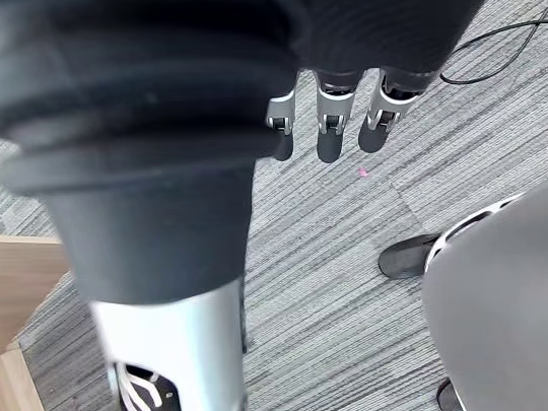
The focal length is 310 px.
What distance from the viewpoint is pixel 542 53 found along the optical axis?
21.02 inches

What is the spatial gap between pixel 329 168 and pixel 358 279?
0.761 ft

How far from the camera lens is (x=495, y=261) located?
0.531 ft

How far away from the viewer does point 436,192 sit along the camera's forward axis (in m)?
0.564

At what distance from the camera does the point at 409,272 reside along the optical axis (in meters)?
0.527

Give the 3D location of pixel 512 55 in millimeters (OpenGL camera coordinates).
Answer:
(420, 264, -539)

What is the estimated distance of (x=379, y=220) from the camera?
59.1cm

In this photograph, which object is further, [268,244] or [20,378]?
[20,378]

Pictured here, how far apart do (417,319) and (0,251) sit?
80.3 centimetres

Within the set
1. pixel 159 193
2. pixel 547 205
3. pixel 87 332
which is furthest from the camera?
pixel 87 332

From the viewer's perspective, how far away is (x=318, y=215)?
2.067 ft

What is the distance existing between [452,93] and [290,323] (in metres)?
0.545

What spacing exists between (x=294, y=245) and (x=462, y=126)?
0.386 meters

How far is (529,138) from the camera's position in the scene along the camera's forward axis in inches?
20.77

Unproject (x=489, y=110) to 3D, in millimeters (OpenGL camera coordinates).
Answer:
(388, 171, -550)

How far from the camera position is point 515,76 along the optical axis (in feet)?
1.785

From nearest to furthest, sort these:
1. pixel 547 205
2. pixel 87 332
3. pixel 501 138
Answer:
pixel 547 205
pixel 501 138
pixel 87 332

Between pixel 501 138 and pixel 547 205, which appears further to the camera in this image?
pixel 501 138

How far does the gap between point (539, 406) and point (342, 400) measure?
1.700ft

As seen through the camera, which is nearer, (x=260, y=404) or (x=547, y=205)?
(x=547, y=205)

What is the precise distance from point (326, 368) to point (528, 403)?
19.73 inches

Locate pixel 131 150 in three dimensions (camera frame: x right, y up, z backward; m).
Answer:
(-0.017, 0.006, -0.037)

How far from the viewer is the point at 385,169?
0.598 metres
